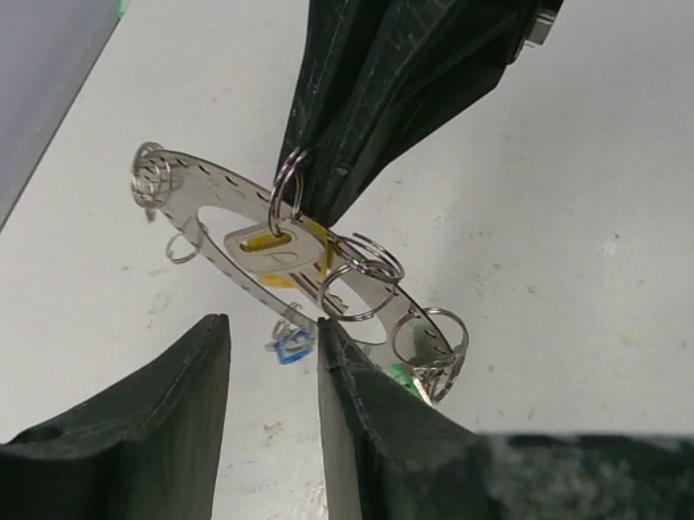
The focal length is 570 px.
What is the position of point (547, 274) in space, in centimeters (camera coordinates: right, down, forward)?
(17.0, 1.2, 50.8)

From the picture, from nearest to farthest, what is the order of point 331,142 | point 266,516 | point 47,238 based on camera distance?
point 331,142 < point 266,516 < point 47,238

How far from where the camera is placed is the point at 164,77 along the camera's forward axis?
25.04 inches

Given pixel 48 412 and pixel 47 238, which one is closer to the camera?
pixel 48 412

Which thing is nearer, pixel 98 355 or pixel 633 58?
pixel 98 355

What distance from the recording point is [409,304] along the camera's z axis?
0.165m

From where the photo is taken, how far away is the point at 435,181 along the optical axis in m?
0.552

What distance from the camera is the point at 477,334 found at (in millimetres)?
493

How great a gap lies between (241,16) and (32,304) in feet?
1.306

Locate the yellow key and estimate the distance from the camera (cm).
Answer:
(270, 245), 15.4 cm

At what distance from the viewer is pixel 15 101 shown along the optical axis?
60.5 cm

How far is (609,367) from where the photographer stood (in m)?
0.474

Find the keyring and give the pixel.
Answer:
(192, 192)

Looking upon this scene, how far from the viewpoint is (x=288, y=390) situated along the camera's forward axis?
19.17 inches

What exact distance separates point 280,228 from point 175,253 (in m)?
0.425

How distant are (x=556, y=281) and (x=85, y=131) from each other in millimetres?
510

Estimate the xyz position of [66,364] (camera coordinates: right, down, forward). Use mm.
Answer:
(-262, 98, 512)

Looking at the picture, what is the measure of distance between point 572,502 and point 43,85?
74.0 cm

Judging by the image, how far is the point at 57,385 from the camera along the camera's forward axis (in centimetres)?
50.5
